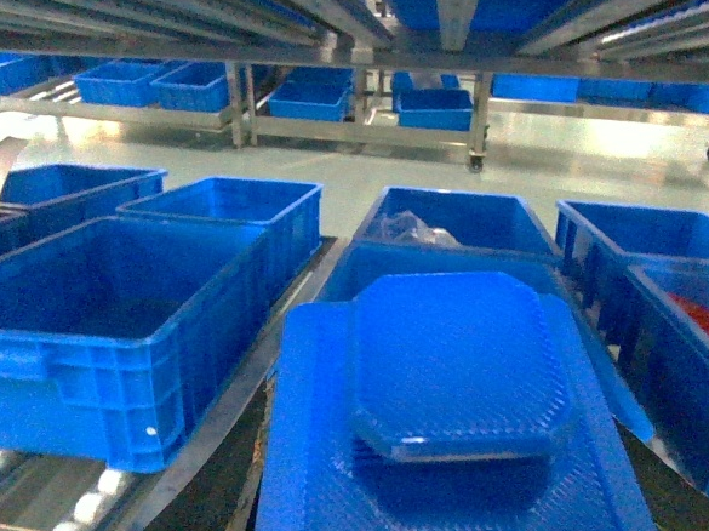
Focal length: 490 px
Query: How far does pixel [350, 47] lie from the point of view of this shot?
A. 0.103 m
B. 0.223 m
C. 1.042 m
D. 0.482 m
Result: C.
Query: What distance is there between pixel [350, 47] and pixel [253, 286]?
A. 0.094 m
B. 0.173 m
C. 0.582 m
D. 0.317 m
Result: C.
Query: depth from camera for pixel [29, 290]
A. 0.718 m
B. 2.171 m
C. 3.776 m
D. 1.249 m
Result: A.
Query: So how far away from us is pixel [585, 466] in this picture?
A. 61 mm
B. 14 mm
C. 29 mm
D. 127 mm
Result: A.
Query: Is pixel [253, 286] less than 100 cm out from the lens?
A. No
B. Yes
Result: B.
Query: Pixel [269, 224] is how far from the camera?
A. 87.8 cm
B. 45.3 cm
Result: A.
